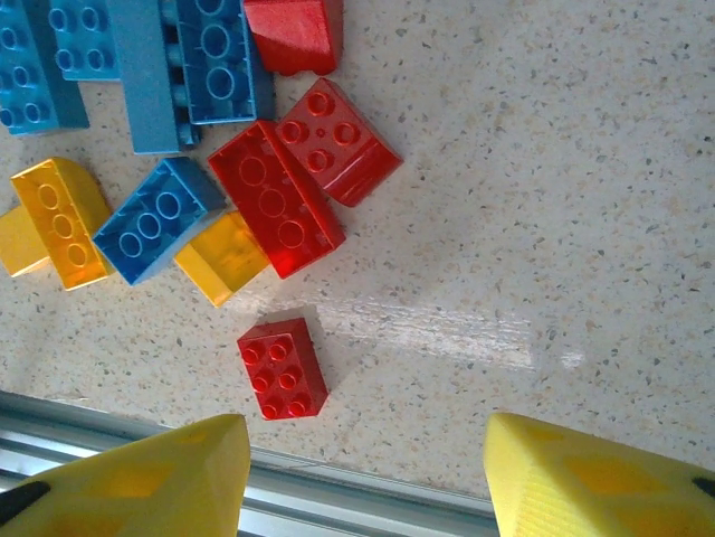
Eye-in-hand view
Determine the left-right offset of the metal rail from the fingertips. Measure in mm. Roughly is fine. -> left by 16
Determine the left-right offset of the small red brick from the fingertips. Measure in mm. Roughly is fine. -> left by 41
How far is it, along the gripper's heading, from the fingertips to the small red brick, in mm? Roughly is fine. Digits only. -> 110
If the gripper moves 200mm in the direction it points, is it still short of the metal rail, or not? Answer yes or no. -> no
